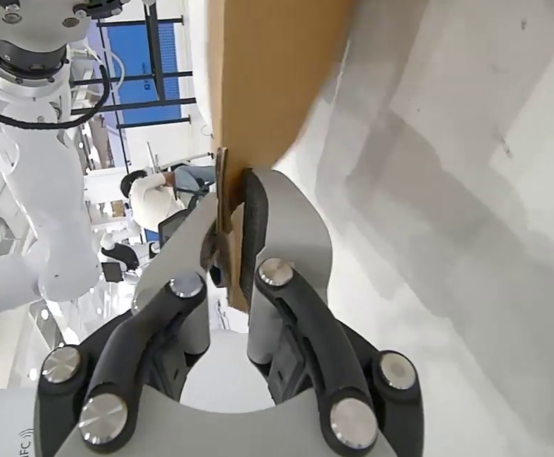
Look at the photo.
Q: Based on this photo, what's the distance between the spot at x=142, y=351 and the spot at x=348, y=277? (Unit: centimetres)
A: The straight-line distance between the spot at x=142, y=351 and the spot at x=348, y=277 is 14.0cm.
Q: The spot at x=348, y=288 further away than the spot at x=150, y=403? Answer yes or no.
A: yes
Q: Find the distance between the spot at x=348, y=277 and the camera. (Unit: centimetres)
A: In this image, the depth of the spot at x=348, y=277 is roughly 19.5cm.
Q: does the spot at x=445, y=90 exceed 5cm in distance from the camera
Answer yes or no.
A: yes
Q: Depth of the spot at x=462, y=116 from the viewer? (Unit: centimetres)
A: The spot at x=462, y=116 sits 10.4cm from the camera.
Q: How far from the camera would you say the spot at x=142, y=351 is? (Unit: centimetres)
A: The estimated depth of the spot at x=142, y=351 from the camera is 7.1cm.
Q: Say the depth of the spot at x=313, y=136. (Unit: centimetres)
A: The distance from the camera to the spot at x=313, y=136 is 19.9cm.
